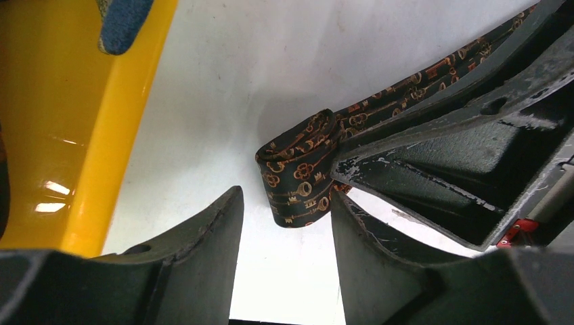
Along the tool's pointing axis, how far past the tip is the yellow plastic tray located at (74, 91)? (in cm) Roughly 2.9 cm.
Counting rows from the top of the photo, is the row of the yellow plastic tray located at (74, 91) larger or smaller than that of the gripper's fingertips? Smaller.
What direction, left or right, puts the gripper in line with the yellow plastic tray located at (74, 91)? Left.
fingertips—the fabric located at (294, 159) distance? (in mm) Roughly 20 mm.
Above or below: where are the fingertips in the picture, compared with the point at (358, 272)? Above.
